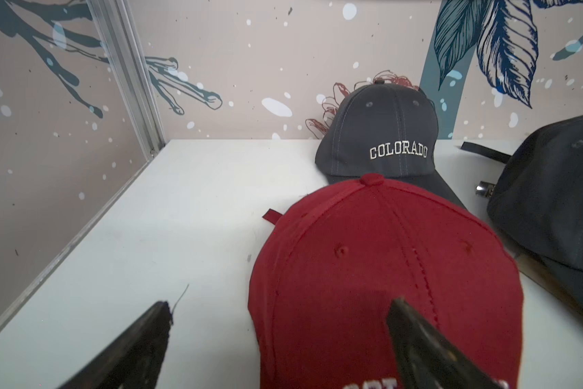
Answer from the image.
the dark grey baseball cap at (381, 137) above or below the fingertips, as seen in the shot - Above
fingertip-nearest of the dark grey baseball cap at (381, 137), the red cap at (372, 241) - The red cap
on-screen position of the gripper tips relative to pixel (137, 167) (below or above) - Below
